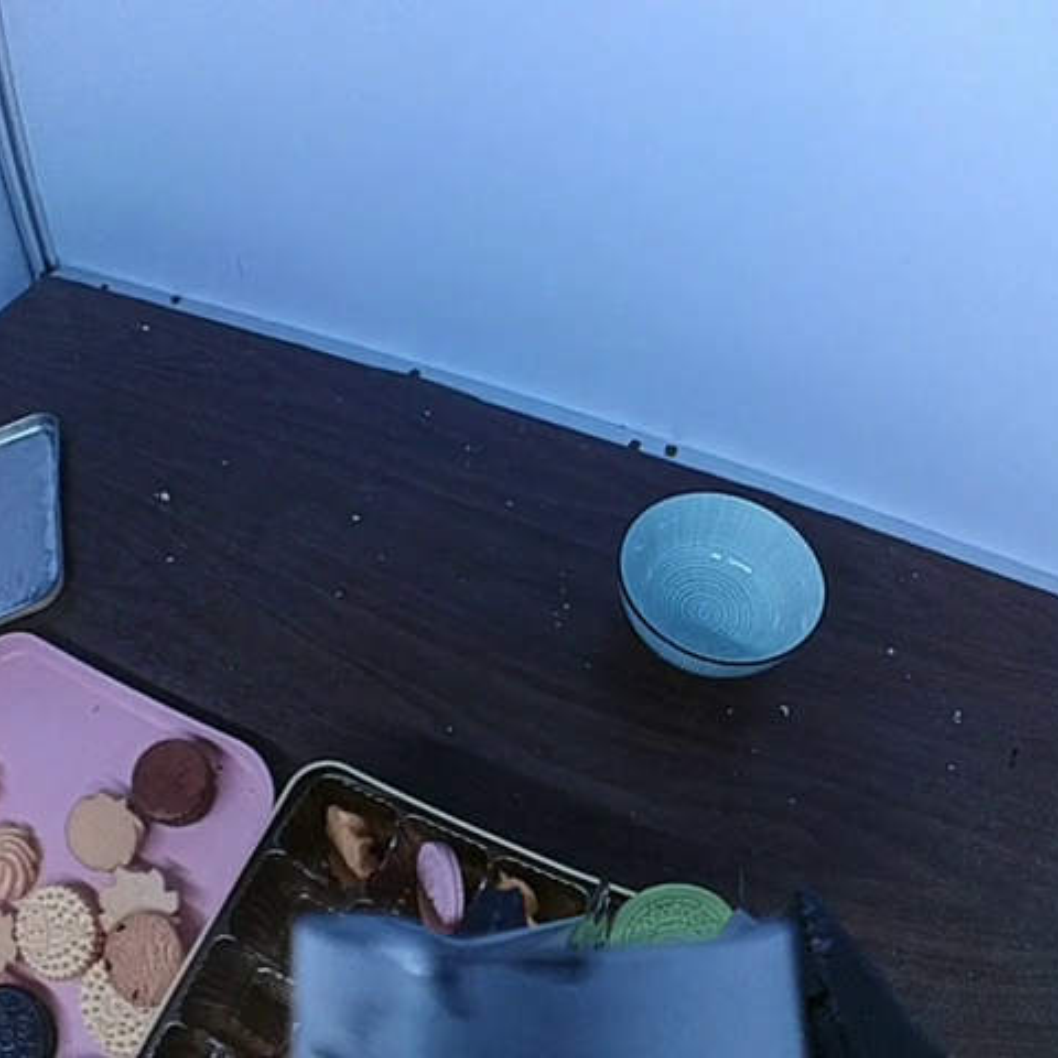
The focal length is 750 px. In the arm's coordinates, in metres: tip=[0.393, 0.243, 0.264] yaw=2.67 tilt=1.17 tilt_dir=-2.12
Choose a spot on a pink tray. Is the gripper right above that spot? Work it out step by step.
Pink tray: pixel (58, 732)
Going straight down, the gripper lands at: (560, 1036)
Gap right in the picture ≈ -0.281 m
Gap up in the picture ≈ 0.106 m
Picture right, in the arm's axes = (cos(yaw), sin(yaw)) = (cos(2.67), sin(2.67)) = (-0.891, 0.454)
Picture up, in the arm's axes = (-sin(yaw), cos(yaw)) = (-0.454, -0.891)
Move = gap right * picture right + gap up * picture up = -0.281 * (-0.891, 0.454) + 0.106 * (-0.454, -0.891) = (0.202, -0.222) m
Target = tip + move = (0.393, 0.243) + (0.202, -0.222) = (0.595, 0.021) m
Length of the move = sqrt(0.202^2 + (-0.222)^2) = 0.300 m
Lined up (within 0.02 m)? 0.300 >= 0.02, so no
